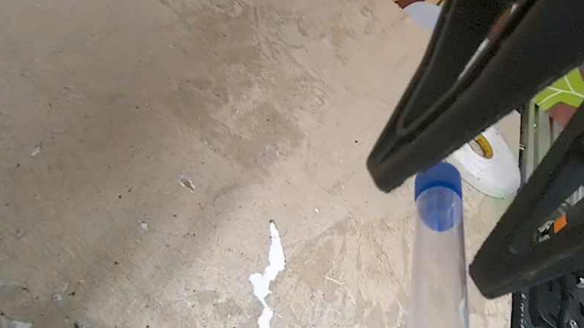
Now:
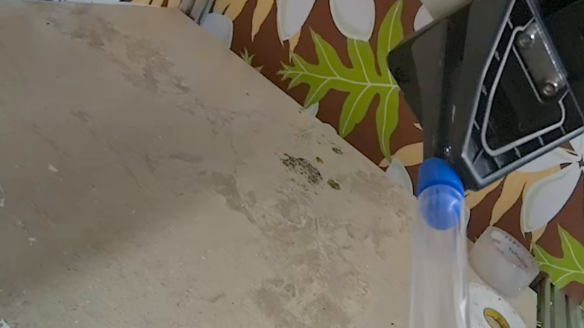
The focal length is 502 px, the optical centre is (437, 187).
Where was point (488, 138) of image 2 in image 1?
moved
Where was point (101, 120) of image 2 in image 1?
out of view
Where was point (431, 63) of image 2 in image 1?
moved
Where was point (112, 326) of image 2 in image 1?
out of view
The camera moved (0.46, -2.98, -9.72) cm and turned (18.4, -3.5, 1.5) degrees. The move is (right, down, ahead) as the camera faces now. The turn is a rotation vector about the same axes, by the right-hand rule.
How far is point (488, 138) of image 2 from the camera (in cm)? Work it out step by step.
Same point in image 1: it moved, so can't triangulate
Depth by eye ≈ 17.6 cm
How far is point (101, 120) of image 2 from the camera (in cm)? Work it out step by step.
Same point in image 1: out of view, so can't triangulate
Depth by eye ≈ 47.9 cm
